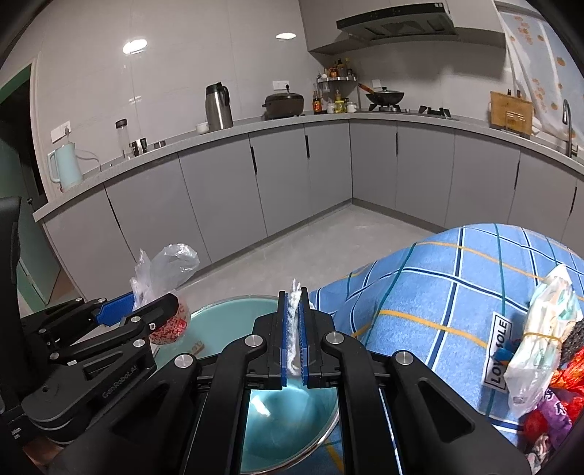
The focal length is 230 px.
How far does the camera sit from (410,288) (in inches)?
9.12

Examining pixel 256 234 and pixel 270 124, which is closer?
pixel 270 124

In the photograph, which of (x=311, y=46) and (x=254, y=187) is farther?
(x=311, y=46)

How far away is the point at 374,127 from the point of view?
1356mm

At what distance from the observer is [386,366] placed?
0.220 ft

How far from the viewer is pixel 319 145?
141.5cm

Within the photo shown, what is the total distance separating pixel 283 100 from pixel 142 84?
1021 mm

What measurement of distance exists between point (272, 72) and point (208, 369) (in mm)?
2078

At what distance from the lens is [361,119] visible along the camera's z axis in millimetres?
1405

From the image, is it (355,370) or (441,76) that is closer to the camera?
(355,370)

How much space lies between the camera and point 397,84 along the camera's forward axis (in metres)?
1.454

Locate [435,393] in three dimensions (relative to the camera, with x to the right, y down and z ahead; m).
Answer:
(0.044, 0.046, 0.045)

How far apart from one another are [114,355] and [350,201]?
75.36 inches

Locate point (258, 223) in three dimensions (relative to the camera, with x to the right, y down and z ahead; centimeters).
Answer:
(-18.7, -10.0, 135.8)

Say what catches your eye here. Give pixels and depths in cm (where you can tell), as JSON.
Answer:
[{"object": "white paper towel", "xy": [292, 329]}, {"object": "blue checked cloth", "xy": [438, 292], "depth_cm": 21.4}, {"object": "bowl", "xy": [218, 325], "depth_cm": 28.3}]

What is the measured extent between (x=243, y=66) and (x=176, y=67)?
0.543m

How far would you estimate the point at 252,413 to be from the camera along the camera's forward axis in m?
0.317

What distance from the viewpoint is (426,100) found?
132.6 centimetres
